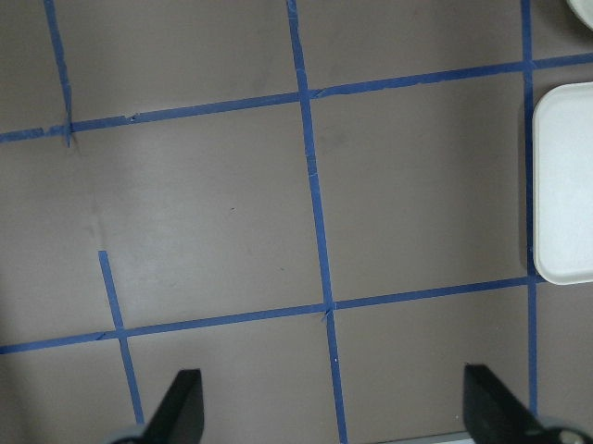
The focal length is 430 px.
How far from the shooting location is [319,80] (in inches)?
17.78

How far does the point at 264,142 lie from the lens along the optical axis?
0.464 meters

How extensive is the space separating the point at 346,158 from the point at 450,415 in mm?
347

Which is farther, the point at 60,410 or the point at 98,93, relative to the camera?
the point at 60,410

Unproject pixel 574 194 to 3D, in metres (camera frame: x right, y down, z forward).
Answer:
(0.309, -0.031, 0.480)

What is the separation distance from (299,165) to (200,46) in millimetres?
158

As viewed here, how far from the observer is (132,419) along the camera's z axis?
0.529 meters

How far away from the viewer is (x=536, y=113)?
45.4 cm

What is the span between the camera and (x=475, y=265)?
497mm

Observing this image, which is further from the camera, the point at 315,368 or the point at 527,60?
the point at 315,368

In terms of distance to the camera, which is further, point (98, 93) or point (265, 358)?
point (265, 358)

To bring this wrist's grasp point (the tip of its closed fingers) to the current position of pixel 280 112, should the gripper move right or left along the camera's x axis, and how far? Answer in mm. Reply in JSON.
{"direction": "left", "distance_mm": 31}

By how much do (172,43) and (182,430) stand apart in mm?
411

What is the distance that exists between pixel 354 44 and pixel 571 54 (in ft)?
0.754

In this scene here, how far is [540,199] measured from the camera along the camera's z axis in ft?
1.575

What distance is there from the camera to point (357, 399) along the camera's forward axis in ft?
1.736

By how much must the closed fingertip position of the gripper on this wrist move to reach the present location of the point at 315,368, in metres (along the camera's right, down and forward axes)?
(0.009, 0.119, 0.359)

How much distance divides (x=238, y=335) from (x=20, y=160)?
0.306m

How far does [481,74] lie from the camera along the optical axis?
1.489ft

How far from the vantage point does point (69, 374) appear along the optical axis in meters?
0.515

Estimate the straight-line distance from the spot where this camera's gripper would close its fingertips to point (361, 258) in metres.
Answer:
0.338

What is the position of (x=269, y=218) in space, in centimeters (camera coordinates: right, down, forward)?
(-3.3, -0.4, 48.1)

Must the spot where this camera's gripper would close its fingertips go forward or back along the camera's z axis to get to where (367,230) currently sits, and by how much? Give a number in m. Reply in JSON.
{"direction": "forward", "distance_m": 0.326}

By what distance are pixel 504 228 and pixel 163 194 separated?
0.383 meters

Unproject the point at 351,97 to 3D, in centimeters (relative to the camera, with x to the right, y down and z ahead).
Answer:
(5.6, -13.2, 45.6)
